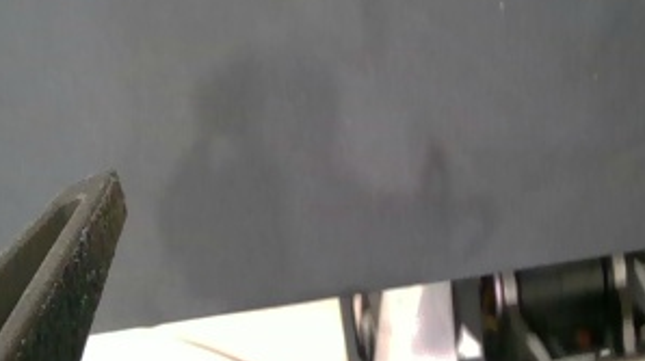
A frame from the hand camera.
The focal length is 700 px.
Need depth of point [343, 119] from the camera. Give it in centimetres. Digits only.

31.6

Kindly provide the distance between point [343, 119] and point [29, 182]. Give it in centimetres. Digits only.

14.1

Looking at this photo, what's the depth of point [635, 70], in centimetres? Digits only.

32.1

Where along the depth axis is point [286, 48], counting from the camera, in centimetres? Digits only.

30.9

What's the camera depth reading for point [295, 20], in centimetres? Digits only.

30.8

What depth does the camera see point [29, 182] at, in centimetres? Digits only.

31.1

Could you check if point [585, 150] is closer to the camera than 50 cm?

yep

What's the camera depth reading for point [269, 141], in centimetres? Digits only.

31.6

